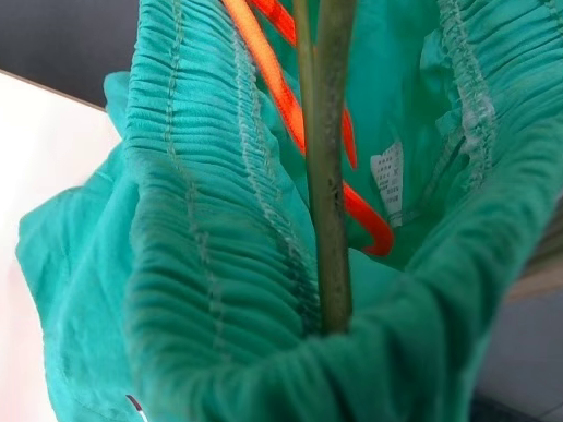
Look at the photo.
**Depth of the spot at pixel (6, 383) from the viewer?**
Roughly 274 millimetres.

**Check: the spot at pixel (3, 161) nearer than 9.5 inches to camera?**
Nope.

